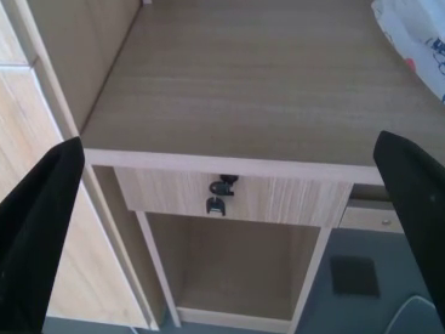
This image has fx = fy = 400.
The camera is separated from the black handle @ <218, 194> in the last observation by 47.1 centimetres.
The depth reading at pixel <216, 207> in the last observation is 49.3 centimetres.
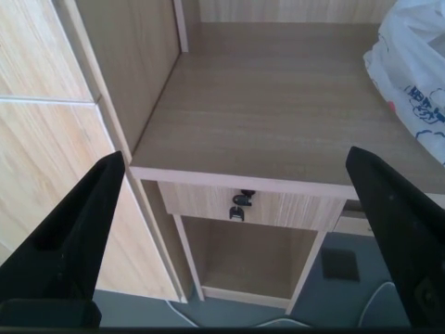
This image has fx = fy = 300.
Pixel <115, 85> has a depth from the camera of 38.4 centimetres.
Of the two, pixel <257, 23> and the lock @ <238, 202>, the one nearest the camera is the lock @ <238, 202>.
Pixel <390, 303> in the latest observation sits 95.3 centimetres from the camera.
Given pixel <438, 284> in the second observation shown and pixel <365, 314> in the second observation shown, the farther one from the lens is pixel <365, 314> in the second observation shown.
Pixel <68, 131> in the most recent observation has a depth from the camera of 40.1 centimetres.
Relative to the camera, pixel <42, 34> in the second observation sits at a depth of 30.0 centimetres.
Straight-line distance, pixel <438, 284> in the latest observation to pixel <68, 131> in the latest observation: 42.0 centimetres.
